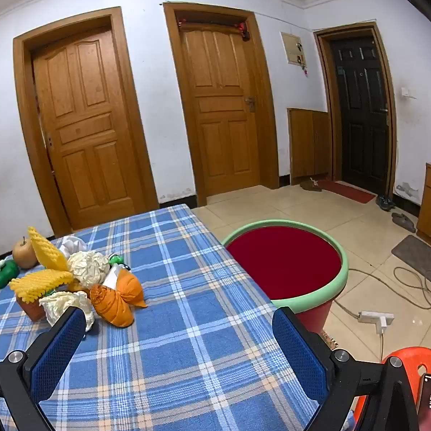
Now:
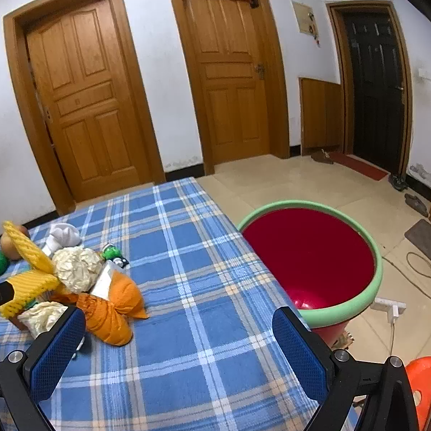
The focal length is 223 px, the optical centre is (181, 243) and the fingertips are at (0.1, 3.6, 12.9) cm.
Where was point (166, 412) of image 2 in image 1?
[161, 374]
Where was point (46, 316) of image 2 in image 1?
[62, 302]
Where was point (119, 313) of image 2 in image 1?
[124, 300]
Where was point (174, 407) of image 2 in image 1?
[167, 370]
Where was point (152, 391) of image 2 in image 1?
[149, 359]
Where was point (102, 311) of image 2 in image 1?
[111, 297]
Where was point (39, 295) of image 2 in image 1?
[56, 287]
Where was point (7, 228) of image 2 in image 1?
[31, 232]
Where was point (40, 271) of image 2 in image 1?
[57, 269]
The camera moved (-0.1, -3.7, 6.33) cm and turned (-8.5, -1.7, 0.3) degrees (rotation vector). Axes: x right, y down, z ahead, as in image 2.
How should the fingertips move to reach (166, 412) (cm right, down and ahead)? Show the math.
Match in image 1: (161, 374)
Lens distortion: too large to triangulate
Depth ≈ 13.8 cm
Right of the camera ≈ -1.1 cm
Down from the camera ≈ 13.3 cm
Offset = (right, down, depth) - fingertips = (-1.1, 13.3, 13.8) - (0.1, 3.6, 12.9) = (-1.2, 9.7, 0.9) cm
Between the fingers? no
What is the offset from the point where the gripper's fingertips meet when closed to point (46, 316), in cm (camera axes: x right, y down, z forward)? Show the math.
Match in image 1: (62, 302)
Lens distortion: too large to triangulate
Depth ≈ 18.3 cm
Right of the camera ≈ -13.3 cm
Down from the camera ≈ 7.2 cm
Offset = (right, down, depth) - fingertips = (-13.3, 7.2, 18.3) - (0.1, 3.6, 12.9) = (-13.4, 3.6, 5.4) cm
Between the fingers? no
